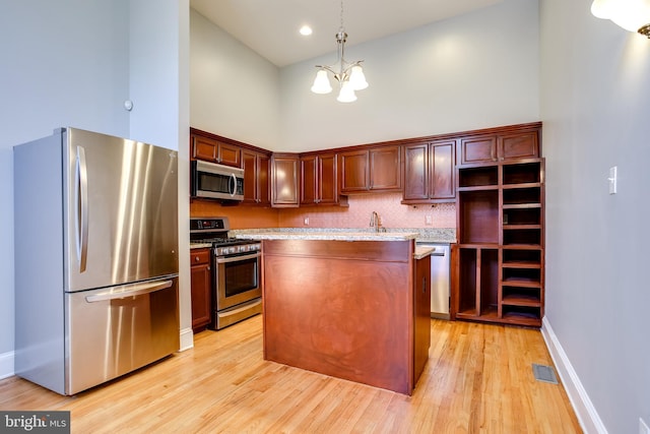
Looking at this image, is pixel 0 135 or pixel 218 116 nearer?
pixel 0 135

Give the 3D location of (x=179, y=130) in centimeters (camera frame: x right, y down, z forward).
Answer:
(-139, -82, 300)

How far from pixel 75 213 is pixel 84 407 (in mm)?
1302

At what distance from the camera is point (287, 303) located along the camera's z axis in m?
2.67

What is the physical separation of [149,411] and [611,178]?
9.64 feet

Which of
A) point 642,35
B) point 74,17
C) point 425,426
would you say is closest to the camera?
point 642,35

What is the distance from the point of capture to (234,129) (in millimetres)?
4789

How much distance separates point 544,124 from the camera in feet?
11.3

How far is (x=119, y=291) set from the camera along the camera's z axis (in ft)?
7.95

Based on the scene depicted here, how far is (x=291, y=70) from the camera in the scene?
5660mm

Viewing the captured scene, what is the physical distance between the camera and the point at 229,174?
4102 millimetres

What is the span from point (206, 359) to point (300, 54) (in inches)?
187

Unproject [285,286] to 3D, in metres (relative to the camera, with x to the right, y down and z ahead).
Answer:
(-0.33, 0.58, 2.67)

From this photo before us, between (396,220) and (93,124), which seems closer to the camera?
(93,124)

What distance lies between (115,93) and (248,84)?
2222 mm

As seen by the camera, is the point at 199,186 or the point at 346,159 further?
the point at 346,159

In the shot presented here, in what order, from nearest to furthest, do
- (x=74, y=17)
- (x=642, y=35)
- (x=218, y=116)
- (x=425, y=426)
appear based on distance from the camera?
(x=642, y=35)
(x=425, y=426)
(x=74, y=17)
(x=218, y=116)

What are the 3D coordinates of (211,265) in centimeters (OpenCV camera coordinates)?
(-129, 56, 361)

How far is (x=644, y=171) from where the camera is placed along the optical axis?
46.5 inches

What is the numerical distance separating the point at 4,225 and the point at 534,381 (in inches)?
169

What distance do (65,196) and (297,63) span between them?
4.46 meters

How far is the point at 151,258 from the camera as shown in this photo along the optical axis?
105 inches

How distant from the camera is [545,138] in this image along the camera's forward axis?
3408 millimetres
